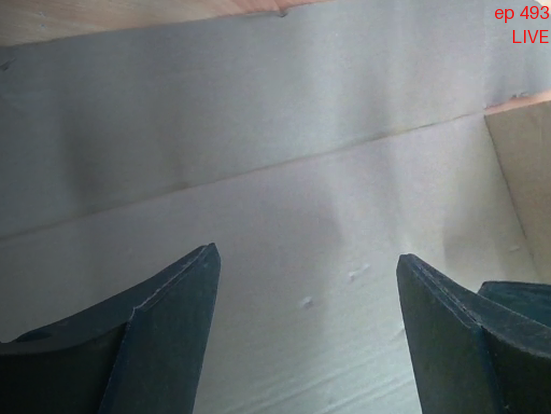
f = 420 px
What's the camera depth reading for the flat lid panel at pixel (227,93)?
about 6.5 in
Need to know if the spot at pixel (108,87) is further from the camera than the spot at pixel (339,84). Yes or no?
no
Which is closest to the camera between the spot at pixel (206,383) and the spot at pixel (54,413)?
the spot at pixel (54,413)
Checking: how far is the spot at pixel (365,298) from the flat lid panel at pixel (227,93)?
about 4.5 in
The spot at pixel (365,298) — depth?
about 7.9 in
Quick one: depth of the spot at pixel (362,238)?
about 7.7 in
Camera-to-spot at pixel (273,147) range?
about 6.9 in
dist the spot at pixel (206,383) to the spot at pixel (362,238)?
about 3.7 in
